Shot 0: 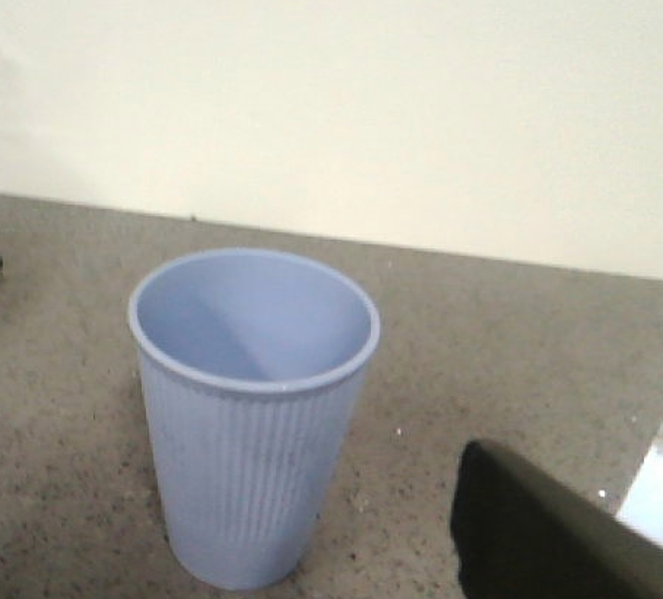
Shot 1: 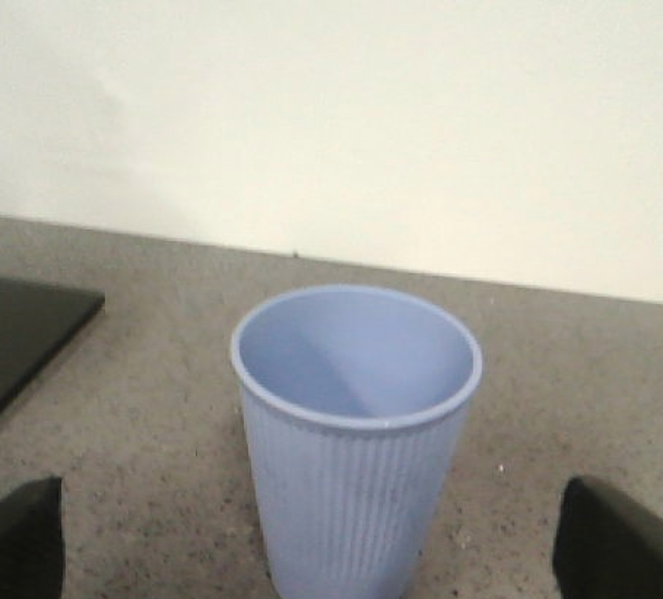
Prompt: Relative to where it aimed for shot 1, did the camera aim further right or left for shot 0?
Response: Right

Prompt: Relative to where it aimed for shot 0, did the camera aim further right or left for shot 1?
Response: Left

